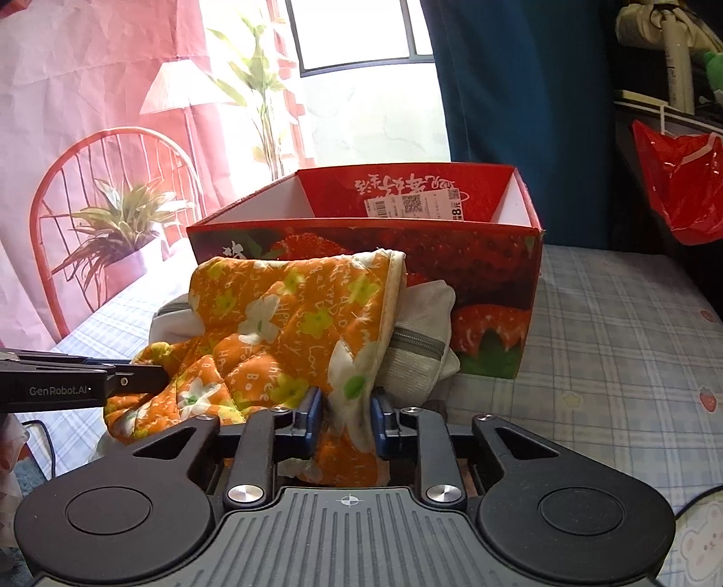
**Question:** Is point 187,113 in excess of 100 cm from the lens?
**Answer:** nope

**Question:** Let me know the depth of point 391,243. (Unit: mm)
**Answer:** 224 mm

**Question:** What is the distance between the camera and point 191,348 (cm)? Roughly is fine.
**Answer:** 22 cm

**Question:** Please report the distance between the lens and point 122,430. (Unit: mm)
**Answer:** 177 mm

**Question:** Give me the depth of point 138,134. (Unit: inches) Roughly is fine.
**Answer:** 20 in

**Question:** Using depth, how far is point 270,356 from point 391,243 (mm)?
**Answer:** 109 mm

